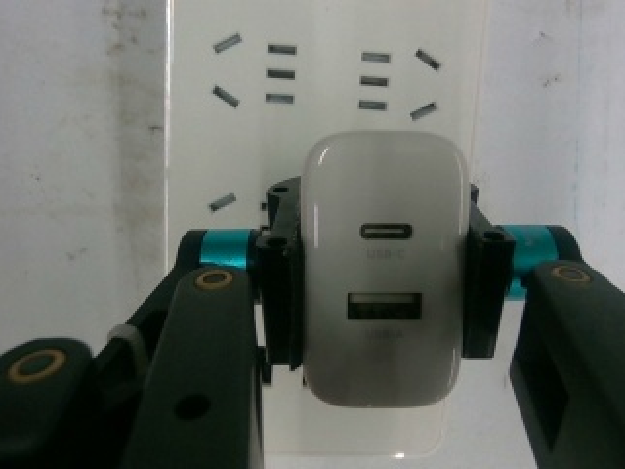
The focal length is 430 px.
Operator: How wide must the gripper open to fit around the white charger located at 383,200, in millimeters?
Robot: Roughly 31 millimeters.
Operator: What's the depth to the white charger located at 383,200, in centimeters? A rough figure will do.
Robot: Somewhere near 8 centimeters.
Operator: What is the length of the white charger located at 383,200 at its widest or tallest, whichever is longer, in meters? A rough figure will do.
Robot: 0.06 meters end to end.
